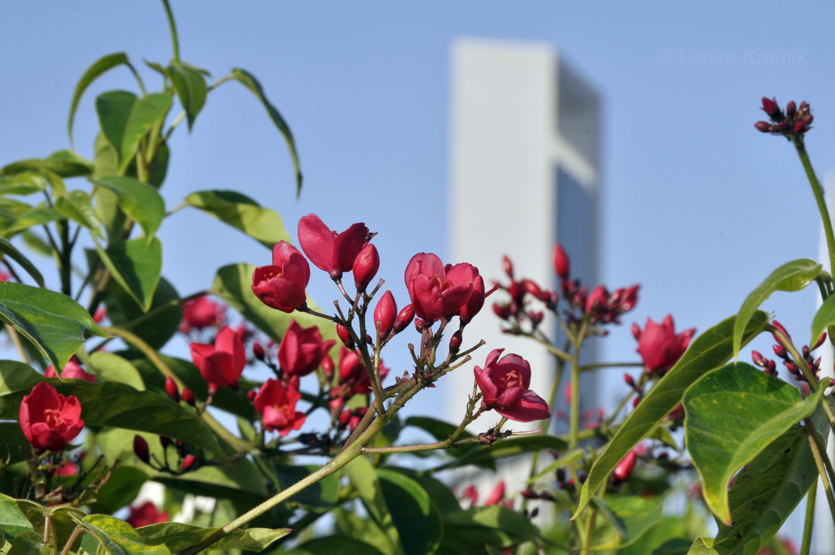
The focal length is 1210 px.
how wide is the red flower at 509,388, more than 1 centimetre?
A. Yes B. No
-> A
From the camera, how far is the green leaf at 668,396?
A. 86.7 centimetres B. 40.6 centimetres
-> B
